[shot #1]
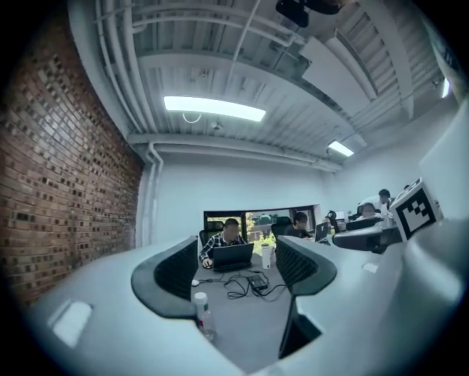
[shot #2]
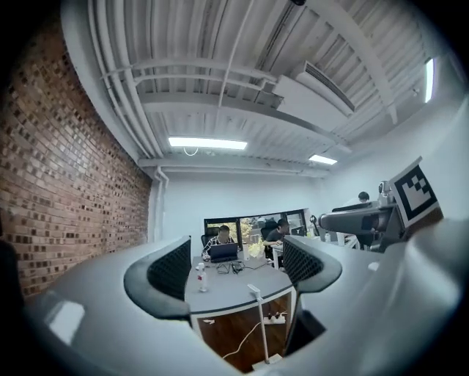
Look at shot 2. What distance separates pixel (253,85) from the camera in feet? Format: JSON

{"estimate_ft": 3.1}

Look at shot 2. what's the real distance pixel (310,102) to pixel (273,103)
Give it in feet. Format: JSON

{"estimate_ft": 1.9}

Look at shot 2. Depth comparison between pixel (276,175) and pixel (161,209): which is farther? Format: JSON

{"estimate": "pixel (276,175)"}

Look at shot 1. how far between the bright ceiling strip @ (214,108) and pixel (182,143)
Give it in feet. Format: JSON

{"estimate_ft": 2.8}

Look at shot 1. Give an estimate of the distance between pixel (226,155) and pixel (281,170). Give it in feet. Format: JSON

{"estimate_ft": 5.9}

